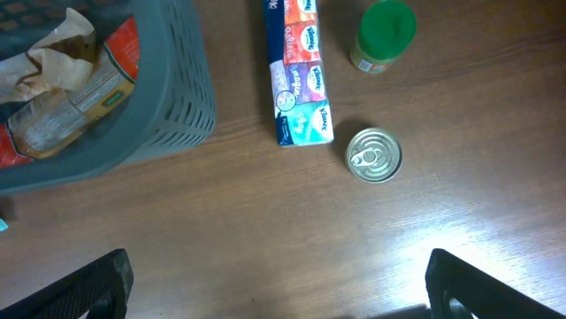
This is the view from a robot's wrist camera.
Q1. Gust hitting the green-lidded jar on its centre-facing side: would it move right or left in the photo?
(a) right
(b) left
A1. (a)

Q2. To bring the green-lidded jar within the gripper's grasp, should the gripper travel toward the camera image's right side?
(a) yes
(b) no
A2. (a)

